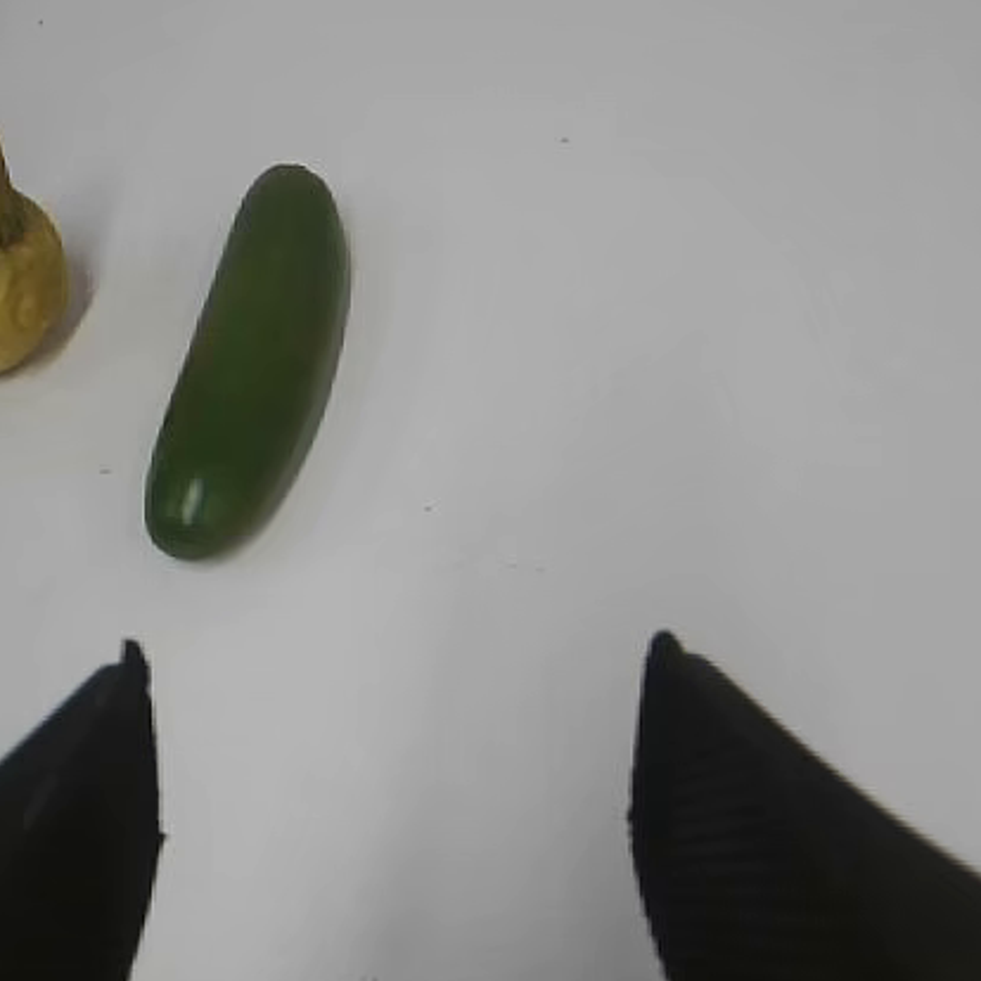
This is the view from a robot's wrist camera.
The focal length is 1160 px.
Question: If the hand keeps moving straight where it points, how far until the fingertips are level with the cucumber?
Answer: 0.28 meters

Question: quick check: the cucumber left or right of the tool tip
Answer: left

